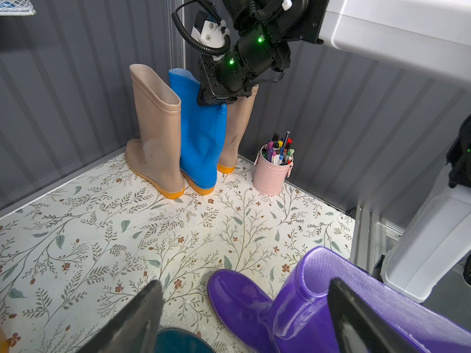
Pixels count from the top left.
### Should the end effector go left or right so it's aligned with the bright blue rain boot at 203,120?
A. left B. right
A

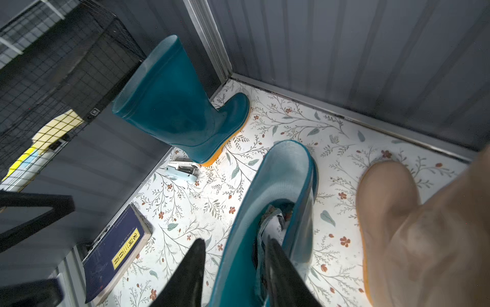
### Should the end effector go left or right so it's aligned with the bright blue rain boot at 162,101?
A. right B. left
B

